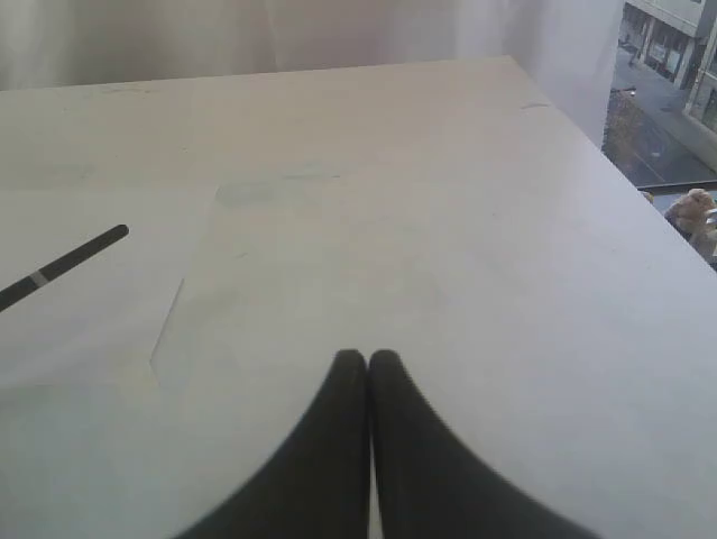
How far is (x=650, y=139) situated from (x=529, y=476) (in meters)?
2.397

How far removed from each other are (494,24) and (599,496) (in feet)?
2.137

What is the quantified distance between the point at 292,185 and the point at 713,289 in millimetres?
318

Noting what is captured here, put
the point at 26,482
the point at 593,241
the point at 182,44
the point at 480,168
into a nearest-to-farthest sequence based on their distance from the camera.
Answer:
1. the point at 26,482
2. the point at 593,241
3. the point at 480,168
4. the point at 182,44

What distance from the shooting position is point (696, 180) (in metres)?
2.054

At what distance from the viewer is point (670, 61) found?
2531 millimetres

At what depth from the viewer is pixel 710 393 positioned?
296 millimetres

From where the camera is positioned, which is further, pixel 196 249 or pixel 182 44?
pixel 182 44

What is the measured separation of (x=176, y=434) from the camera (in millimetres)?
290

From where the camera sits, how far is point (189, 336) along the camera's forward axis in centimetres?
34.3

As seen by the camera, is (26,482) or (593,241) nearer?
(26,482)

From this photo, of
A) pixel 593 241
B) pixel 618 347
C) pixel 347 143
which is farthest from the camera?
pixel 347 143

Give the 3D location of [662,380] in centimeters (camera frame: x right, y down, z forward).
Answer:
(16.3, 5.9, 30.3)

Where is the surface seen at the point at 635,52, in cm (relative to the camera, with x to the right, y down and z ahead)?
(138.6, -108.8, 275.5)

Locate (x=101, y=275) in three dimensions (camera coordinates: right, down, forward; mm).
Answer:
(-180, 4, 391)

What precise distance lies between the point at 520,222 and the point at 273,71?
0.483 metres

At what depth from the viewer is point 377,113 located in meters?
0.581

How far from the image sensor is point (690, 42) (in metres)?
2.410

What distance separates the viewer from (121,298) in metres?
0.372

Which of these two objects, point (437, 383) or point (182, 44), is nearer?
point (437, 383)

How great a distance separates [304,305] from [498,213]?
0.174 m

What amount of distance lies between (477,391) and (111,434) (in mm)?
193

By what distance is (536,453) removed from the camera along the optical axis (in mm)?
273
